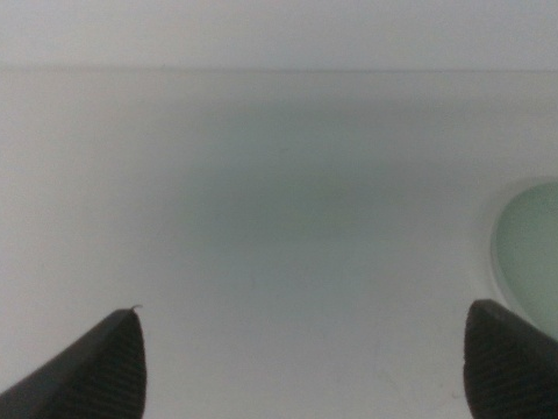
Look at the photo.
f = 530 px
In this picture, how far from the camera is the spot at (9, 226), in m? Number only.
0.447
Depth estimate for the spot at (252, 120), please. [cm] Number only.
55.2
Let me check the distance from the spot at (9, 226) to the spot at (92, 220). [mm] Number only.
66
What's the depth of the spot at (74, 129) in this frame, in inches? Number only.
20.5
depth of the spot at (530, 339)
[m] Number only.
0.096
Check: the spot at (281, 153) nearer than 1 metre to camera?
Yes
